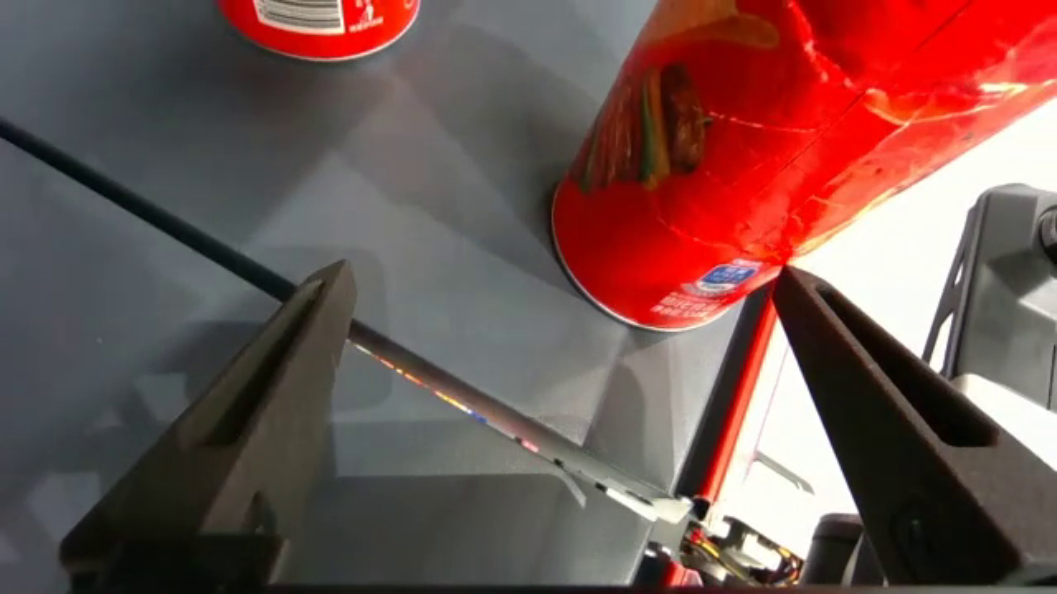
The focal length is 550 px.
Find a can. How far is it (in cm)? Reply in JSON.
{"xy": [314, 30], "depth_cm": 16.9}
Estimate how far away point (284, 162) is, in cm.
16.7
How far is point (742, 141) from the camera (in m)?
0.099
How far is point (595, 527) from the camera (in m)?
0.144
